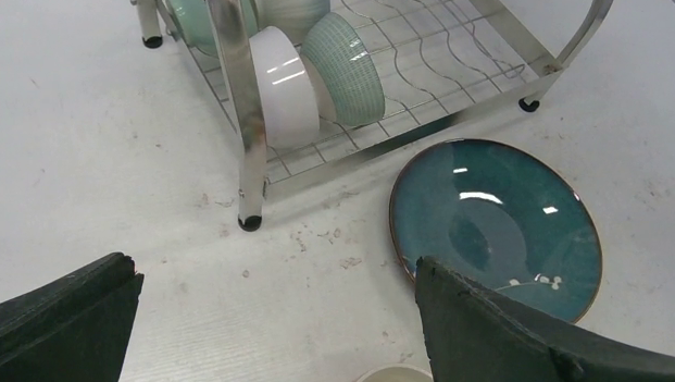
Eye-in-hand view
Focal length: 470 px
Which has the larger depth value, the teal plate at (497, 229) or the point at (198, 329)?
Comparing the point at (198, 329) and the teal plate at (497, 229), the more distant object is the teal plate at (497, 229).
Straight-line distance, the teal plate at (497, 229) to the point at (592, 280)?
The real-world distance between the teal plate at (497, 229) and the point at (592, 280) is approximately 0.097 m.
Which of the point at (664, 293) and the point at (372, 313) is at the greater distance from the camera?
Of the point at (664, 293) and the point at (372, 313), the camera is farther from the point at (664, 293).
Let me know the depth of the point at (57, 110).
Relative to the camera, the point at (57, 110) sits at a depth of 0.475 m.
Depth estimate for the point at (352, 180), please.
The camera's distance to the point at (352, 180) comes out to 0.506 m.
